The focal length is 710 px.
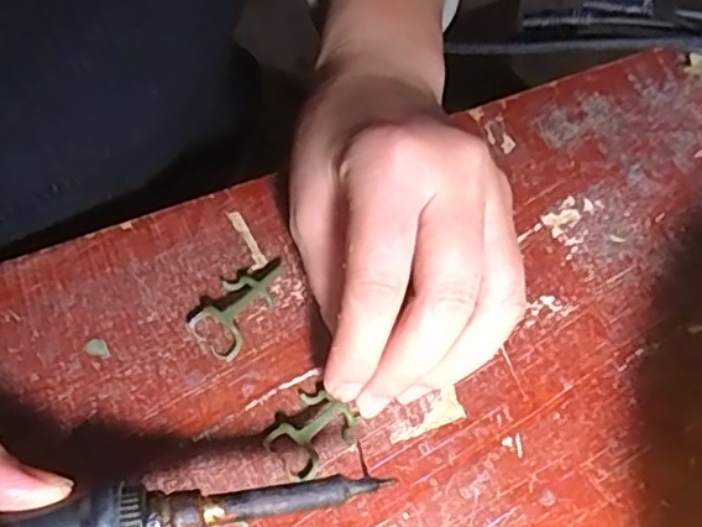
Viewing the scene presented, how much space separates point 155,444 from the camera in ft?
0.806

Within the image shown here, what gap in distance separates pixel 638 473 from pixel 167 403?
0.168 m

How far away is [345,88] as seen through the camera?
0.840ft

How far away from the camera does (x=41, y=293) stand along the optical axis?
271 mm

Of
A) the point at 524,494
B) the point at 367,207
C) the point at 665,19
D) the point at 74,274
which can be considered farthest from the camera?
the point at 665,19

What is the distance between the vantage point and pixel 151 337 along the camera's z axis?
0.869ft

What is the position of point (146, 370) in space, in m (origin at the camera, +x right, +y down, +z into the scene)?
(-0.075, 0.039, 0.259)

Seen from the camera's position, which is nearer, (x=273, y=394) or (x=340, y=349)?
(x=340, y=349)

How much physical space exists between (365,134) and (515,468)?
0.416 feet

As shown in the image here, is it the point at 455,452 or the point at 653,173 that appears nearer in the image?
the point at 455,452

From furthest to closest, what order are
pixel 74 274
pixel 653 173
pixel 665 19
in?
pixel 665 19 > pixel 653 173 > pixel 74 274

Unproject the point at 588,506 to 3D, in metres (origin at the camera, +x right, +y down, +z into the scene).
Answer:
(0.082, 0.083, 0.246)

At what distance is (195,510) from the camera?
20.0 cm

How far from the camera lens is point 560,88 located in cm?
33.6

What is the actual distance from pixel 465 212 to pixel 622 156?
5.07 inches

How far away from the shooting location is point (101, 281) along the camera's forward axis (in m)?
0.275

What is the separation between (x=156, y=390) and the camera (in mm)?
256

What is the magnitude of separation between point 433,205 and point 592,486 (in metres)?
0.114

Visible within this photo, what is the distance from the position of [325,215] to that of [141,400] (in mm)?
93

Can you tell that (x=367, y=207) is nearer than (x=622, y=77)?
Yes

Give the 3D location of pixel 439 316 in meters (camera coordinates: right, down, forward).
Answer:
(0.028, 0.016, 0.222)

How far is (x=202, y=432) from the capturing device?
0.817 feet
